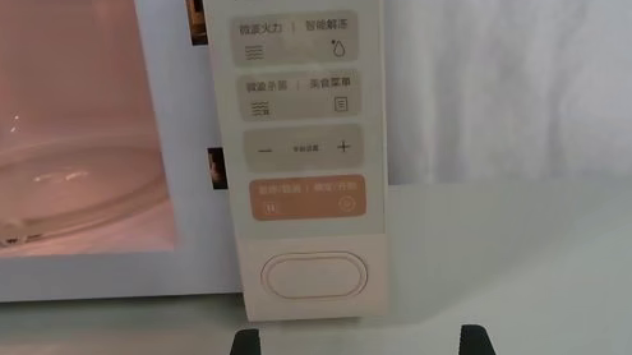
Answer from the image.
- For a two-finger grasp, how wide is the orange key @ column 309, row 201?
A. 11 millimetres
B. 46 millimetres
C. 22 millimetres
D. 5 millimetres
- C. 22 millimetres
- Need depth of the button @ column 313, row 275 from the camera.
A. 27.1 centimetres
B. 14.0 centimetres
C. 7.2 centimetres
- A. 27.1 centimetres
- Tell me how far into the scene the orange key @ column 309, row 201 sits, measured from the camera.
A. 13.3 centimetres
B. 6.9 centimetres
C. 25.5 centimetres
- C. 25.5 centimetres
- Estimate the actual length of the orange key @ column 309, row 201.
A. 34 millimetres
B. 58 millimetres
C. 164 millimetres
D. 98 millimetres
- B. 58 millimetres
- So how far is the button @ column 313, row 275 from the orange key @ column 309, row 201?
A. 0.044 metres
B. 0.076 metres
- A. 0.044 metres
